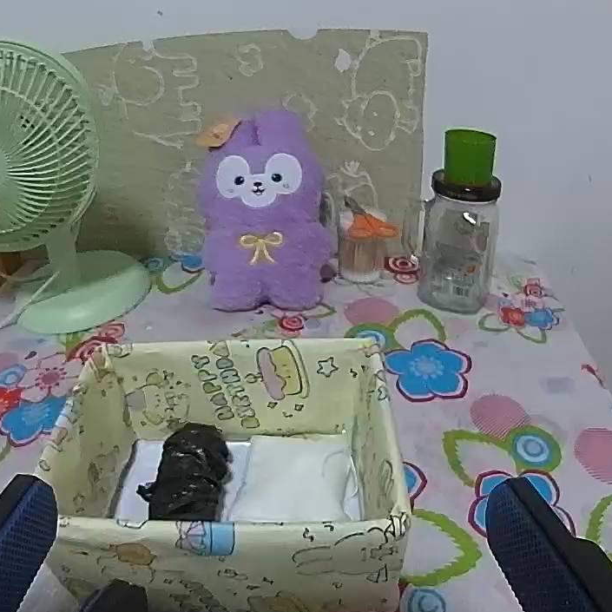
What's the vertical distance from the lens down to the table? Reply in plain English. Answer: The lens's height over the table is 304 mm.
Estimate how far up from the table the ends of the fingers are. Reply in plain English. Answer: The tool tip's height over the table is 202 mm.
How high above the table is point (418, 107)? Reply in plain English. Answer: Measured up from the table, point (418, 107) is at 190 mm.
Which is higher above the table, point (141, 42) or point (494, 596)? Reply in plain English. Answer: The one that's higher is point (141, 42).
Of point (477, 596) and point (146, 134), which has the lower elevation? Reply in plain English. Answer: The one that's lower is point (477, 596).
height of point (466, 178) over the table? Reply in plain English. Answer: Measured up from the table, point (466, 178) is at 147 mm.
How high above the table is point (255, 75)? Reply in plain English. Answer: Point (255, 75) is 230 mm above the table.
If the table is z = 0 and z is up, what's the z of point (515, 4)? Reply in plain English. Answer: Point (515, 4) is 326 mm above the table.
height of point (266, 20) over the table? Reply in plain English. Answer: Relative to the table, the height of point (266, 20) is 295 mm.
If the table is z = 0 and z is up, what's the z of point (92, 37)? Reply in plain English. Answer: Relative to the table, the height of point (92, 37) is 300 mm.
